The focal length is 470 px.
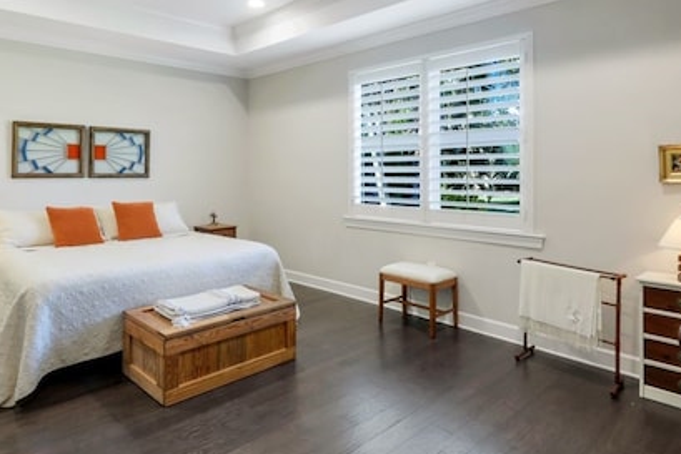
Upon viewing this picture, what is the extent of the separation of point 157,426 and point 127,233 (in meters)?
2.25

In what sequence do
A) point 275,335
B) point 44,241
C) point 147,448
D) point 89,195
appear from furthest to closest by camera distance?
point 89,195 → point 44,241 → point 275,335 → point 147,448

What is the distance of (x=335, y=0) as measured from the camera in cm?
382

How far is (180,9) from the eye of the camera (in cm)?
411

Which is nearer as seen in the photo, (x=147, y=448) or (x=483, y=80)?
(x=147, y=448)

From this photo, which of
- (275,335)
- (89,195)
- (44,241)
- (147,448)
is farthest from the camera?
(89,195)

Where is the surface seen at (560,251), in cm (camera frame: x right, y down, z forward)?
(155, 16, 351)

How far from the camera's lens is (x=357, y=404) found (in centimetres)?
277

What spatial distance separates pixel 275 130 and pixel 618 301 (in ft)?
12.6

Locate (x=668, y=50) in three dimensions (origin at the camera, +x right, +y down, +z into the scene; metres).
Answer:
(1.99, -1.09, 2.93)

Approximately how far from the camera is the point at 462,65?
3837 mm

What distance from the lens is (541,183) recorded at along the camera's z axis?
3.53 m

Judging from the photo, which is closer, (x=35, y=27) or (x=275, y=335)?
(x=275, y=335)

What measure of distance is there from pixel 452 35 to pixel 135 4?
2813mm

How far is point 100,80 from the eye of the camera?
14.8 ft

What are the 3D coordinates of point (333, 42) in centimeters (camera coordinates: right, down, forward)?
(-7, -184, 450)

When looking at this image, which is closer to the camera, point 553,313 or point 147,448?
point 147,448

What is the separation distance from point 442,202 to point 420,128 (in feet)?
2.21

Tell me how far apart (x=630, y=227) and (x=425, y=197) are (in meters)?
1.54

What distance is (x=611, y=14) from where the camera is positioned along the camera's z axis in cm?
310

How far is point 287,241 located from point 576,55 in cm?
349

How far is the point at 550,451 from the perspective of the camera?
239 centimetres

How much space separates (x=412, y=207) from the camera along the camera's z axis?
436 cm
